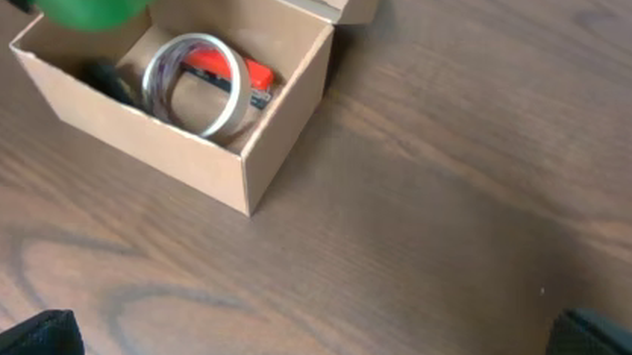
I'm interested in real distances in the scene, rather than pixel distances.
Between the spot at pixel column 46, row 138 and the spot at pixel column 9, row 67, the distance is 90 millimetres.
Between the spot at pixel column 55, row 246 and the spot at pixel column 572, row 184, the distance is 435 millimetres.
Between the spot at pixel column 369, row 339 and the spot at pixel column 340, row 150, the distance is 159 millimetres.
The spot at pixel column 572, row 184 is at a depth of 437 millimetres.
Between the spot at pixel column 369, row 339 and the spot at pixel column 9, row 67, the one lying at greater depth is the spot at pixel column 9, row 67.
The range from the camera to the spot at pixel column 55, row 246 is 377 millimetres.
